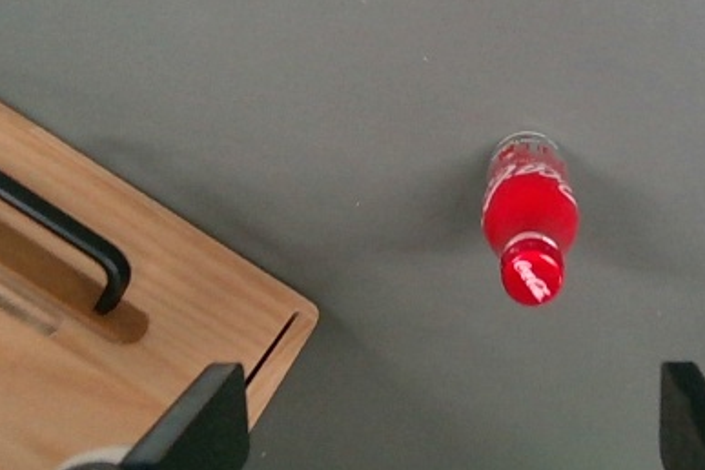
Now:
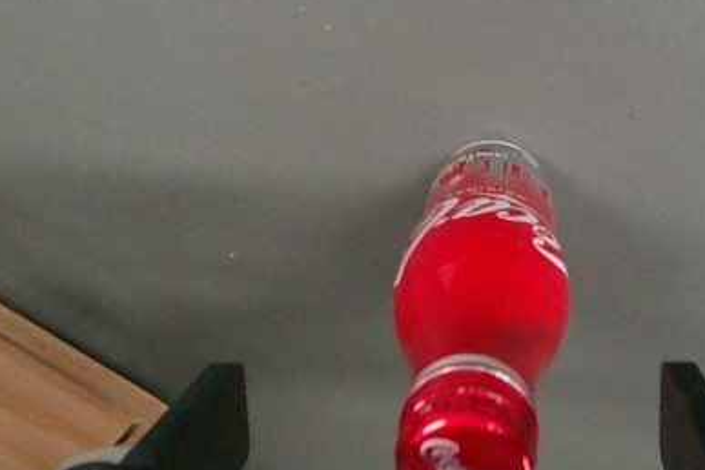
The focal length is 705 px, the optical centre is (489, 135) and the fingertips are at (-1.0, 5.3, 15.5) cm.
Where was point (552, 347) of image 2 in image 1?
[569, 238]
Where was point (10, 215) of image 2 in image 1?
[213, 177]
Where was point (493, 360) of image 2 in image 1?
[543, 236]
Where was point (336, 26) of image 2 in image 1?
[432, 59]
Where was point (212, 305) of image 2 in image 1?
[342, 236]
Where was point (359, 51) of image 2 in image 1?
[446, 75]
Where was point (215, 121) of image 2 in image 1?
[350, 118]
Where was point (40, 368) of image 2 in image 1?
[240, 273]
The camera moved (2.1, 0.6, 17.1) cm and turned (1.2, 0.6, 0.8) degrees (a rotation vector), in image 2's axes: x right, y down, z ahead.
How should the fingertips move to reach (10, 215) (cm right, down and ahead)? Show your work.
In image 1: (213, 177)
Lens distortion: small
Without the rotation = (213, 177) rotated by (-1.2, -0.6, -0.8) degrees = (205, 196)
Disparity in x = 205 − 10 = 195 px
Pixels from centre = 205 − 489 = -284 px
Depth = (focal length × move right − pixels from centre × move ahead) ÷ disparity = (705 × 2.1 − (-284) × 17.1) ÷ 195 = (1480.5 − (-4856.4)) ÷ 195 = 6336.9 ÷ 195 = 32.5 cm
Right of the camera ≈ -22.4 cm
Down from the camera ≈ 3.7 cm
From the fingertips = (right, down, depth) − fingertips = (-22.4, 3.7, 32.5) − (-1.0, 5.3, 15.5) = (-21.4, -1.6, 17.0) cm
Would the fingertips close on that exact spot? no
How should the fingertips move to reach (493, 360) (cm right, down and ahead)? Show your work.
In image 1: (543, 236)
Lens distortion: small
Without the rotation = (543, 236) rotated by (-1.2, -0.6, -0.8) degrees = (537, 250)
Disparity in y = 250 − 360 = -110 px
Pixels from centre = 250 − 135 = 115 px
Depth = (focal length × move down − pixels from centre × move ahead) ÷ disparity = (705 × 0.6 − 115 × 17.1) ÷ (-110) = (423 − 1966.5) ÷ (-110) = -1543.5 ÷ (-110) = 14.0 cm
Right of the camera = (x − centre x) × depth ÷ focal length = (493 − 489) × 14.0 ÷ 705 = 0.1 cm
Down from the camera = (y − centre y) × depth ÷ focal length = (360 − 135) × 14.0 ÷ 705 = 4.5 cm
From the fingertips = (right, down, depth) − fingertips = (0.1, 4.5, 14.0) − (-1.0, 5.3, 15.5) = (1.1, -0.8, -1.5) cm
Would the fingertips close on that exact spot? yes
